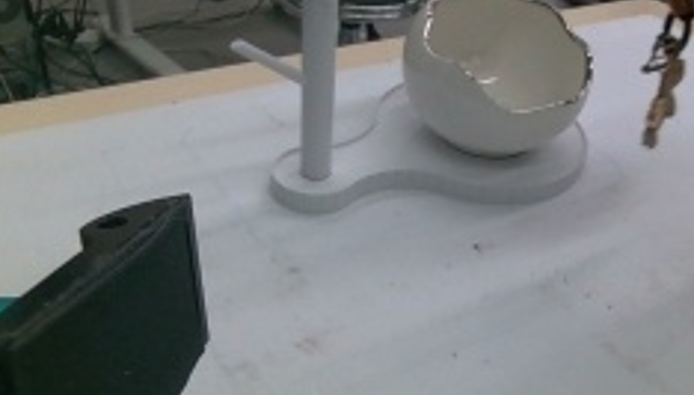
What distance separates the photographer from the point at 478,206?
43.9cm

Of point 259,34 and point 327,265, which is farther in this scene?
point 259,34

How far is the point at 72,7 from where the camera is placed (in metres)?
2.15

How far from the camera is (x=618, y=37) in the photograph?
0.70 metres

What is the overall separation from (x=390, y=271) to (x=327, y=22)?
149mm

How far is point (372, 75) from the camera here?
1.899 feet

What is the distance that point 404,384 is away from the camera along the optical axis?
0.32 metres

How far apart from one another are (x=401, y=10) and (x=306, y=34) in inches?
39.64

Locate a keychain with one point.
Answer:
(665, 84)

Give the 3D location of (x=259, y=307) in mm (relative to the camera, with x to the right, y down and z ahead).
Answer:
(-46, 59, 361)

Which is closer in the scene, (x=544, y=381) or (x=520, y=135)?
(x=544, y=381)

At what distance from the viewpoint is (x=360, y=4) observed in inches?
51.44

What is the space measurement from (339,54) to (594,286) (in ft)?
1.14

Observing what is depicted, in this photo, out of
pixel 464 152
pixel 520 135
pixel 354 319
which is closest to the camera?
pixel 354 319

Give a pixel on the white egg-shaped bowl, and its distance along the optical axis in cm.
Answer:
(496, 66), 49.3 cm

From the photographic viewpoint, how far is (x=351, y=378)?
32.5cm

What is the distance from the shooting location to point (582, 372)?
12.92 inches

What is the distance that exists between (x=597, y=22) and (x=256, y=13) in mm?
1752

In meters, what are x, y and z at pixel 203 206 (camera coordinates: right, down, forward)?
(-0.089, 0.006, 0.429)
